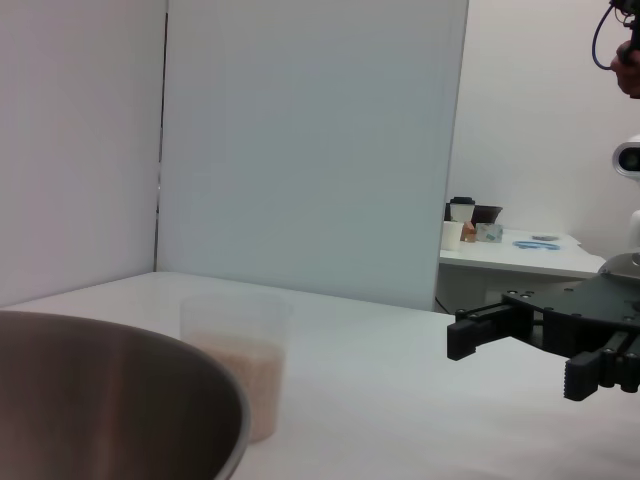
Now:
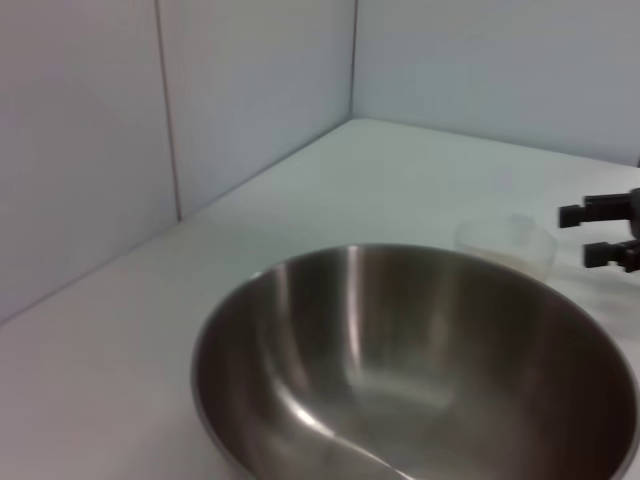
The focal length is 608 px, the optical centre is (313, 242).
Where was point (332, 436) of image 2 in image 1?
out of view
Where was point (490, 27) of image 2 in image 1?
[285, 181]
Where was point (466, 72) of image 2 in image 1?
[267, 223]
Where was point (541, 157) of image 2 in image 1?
[340, 303]
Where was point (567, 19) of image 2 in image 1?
[352, 173]
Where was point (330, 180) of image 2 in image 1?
[102, 312]
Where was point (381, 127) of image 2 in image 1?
[184, 278]
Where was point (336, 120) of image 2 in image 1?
[135, 270]
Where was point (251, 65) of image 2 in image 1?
[14, 178]
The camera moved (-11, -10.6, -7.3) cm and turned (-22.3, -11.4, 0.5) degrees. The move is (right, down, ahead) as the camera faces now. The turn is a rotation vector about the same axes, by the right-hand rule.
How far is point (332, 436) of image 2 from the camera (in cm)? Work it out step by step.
Match in image 1: out of view, so can't triangulate
Depth ≈ 37.8 cm
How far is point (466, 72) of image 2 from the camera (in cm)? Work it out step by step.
Match in image 1: (267, 223)
Lens distortion: small
Without the rotation = (267, 223) rotated by (22.3, 11.4, -0.5) degrees = (390, -32)
Shift in y = -32 − 72 = -104 px
Pixels from centre = -32 − 242 = -274 px
Depth = (focal length × move down − pixels from centre × move ahead) ÷ shift = (608 × (-10.6) − (-274) × (-7.3)) ÷ (-104) = (-6444.8 − 2000.2) ÷ (-104) = -8445 ÷ (-104) = 81.2 cm
